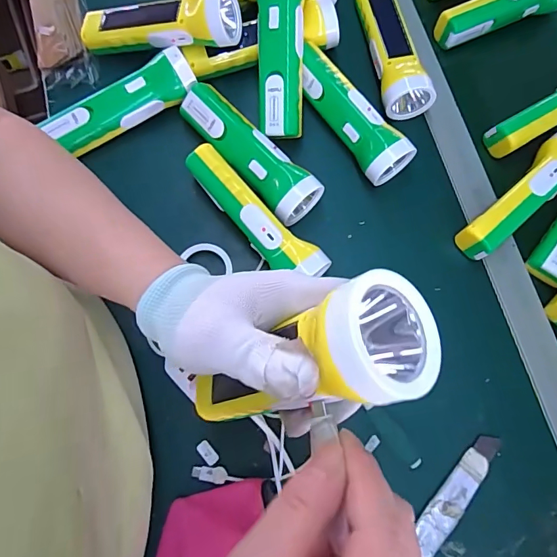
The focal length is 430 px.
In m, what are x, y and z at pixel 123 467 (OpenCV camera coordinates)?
(-0.109, 0.132, 0.324)

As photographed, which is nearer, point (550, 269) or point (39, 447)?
point (39, 447)

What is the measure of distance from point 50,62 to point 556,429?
2.019 feet

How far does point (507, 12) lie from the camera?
1.482 ft

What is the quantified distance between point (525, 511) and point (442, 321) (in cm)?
17.0

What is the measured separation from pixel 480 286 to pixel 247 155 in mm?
261

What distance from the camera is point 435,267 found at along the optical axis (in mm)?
426

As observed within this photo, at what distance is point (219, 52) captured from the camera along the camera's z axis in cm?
42.1

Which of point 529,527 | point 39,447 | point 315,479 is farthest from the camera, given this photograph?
point 529,527

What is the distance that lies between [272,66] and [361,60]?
14.9 centimetres

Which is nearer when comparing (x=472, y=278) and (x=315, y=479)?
(x=315, y=479)

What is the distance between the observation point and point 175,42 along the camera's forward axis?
41.0 cm

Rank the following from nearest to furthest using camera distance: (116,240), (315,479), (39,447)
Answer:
(315,479), (39,447), (116,240)

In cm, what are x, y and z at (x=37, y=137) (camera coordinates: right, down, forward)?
(-17.6, -10.5, 30.9)

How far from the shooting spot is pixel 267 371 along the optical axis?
0.619ft

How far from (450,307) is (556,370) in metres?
0.11

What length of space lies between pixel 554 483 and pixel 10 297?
447 millimetres

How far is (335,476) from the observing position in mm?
185

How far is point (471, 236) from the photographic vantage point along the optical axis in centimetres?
39.1

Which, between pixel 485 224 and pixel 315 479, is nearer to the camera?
pixel 315 479

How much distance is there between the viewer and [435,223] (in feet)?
1.40

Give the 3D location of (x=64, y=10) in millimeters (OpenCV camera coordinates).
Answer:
(-233, -294, 444)

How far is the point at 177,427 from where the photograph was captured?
1.277 ft
